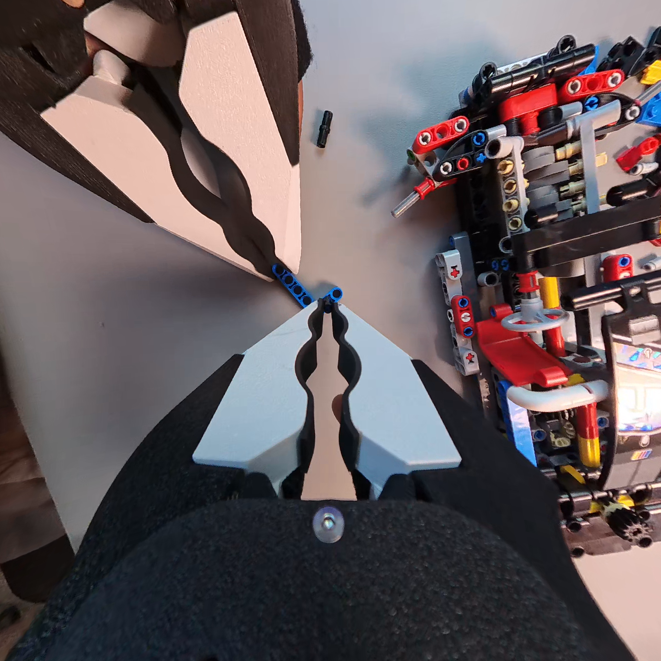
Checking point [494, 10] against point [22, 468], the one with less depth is point [494, 10].
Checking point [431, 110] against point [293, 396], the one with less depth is point [293, 396].
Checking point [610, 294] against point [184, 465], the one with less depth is point [184, 465].
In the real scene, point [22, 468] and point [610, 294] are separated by thirty-seven centimetres, point to point.
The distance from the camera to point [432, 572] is four centimetres.
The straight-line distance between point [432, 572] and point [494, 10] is twenty-three centimetres.
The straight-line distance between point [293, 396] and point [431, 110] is sixteen centimetres.
